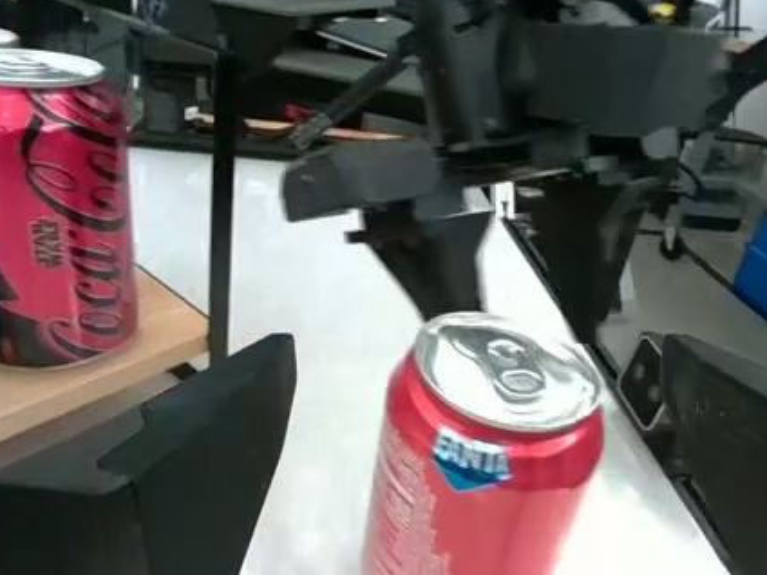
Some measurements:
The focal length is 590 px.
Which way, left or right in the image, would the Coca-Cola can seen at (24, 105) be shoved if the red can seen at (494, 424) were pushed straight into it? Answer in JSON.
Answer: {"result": "left"}
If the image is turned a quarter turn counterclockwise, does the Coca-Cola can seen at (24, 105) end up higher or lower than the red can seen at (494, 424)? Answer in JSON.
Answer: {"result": "lower"}
